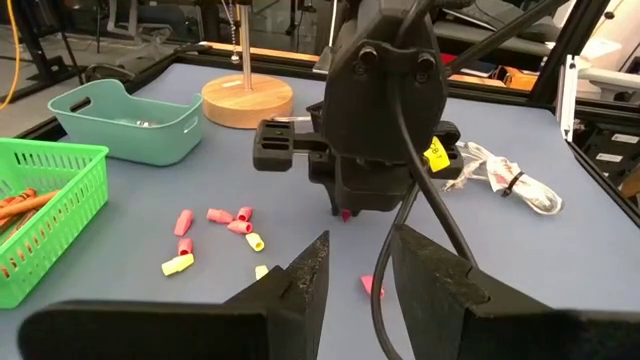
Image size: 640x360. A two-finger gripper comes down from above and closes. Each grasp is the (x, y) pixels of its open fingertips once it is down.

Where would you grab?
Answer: [[162, 256], [206, 263]]

